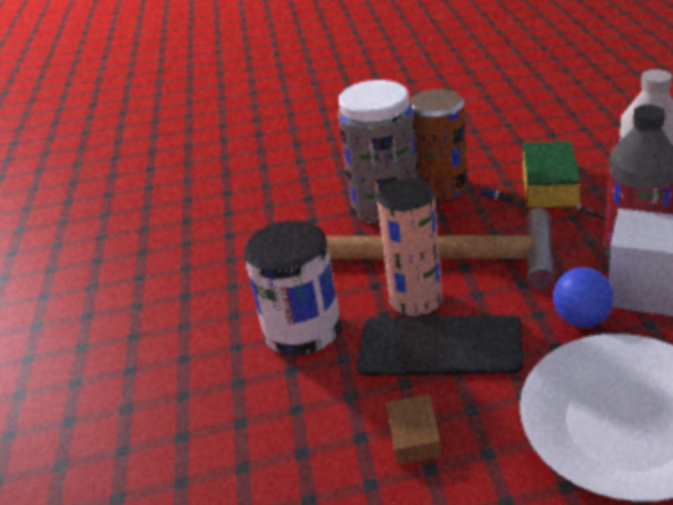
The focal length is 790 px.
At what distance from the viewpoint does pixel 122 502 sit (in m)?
0.67

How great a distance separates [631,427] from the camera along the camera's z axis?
0.63m

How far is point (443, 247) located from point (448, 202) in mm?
120

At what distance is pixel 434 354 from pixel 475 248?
15.0 centimetres

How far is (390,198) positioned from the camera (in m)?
0.72

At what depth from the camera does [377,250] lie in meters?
0.86

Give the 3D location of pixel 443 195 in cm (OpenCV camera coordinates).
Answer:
(12.7, -6.7, 93.6)

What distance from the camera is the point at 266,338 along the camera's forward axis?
2.539 feet

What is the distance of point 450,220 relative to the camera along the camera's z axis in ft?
3.00

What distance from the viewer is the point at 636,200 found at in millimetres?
747

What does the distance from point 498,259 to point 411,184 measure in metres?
0.17

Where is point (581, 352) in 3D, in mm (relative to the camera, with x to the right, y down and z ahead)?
(218, 91, 693)

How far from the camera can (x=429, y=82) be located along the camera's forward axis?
1219mm
